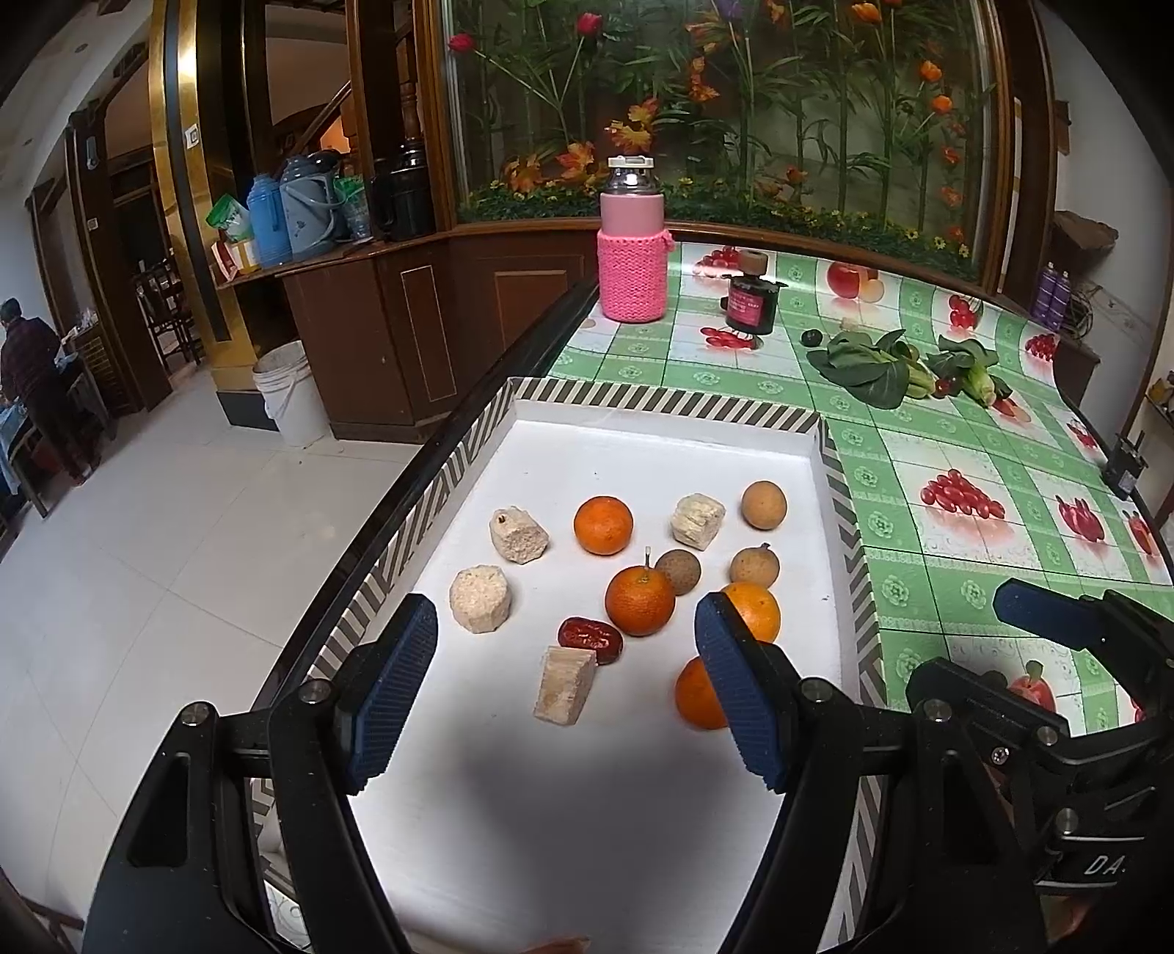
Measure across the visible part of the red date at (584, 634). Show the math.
True size ≈ 2.9 cm
Edges: (562, 623), (621, 653)
Apparent size = √((621 - 562)² + (653 - 623)²) = 66 px
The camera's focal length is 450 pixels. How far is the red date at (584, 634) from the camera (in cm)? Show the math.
Distance from the camera = focal length × true size / apparent size = 450 × 2.9 / 66 = 19.8 cm
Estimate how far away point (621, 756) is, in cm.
15.7
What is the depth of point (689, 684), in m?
0.158
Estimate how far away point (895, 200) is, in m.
0.910
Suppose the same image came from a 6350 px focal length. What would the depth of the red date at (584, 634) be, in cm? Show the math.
Distance from the camera = focal length × true size / apparent size = 6350 × 2.9 / 66 = 279.0 cm
